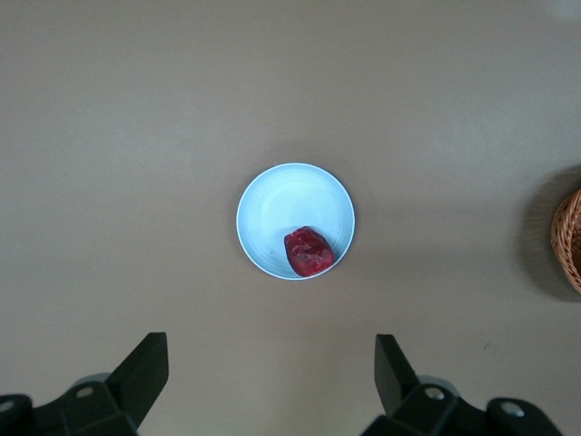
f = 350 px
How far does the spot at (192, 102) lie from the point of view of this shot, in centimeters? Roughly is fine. About 59 centimeters.
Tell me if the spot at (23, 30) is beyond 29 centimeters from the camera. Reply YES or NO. YES.
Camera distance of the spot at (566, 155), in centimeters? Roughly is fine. About 60 centimeters.
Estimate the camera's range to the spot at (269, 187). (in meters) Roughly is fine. About 0.60 meters.
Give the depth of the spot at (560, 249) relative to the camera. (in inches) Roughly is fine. About 22 inches.
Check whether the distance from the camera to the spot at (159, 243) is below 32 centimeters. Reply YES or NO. NO.
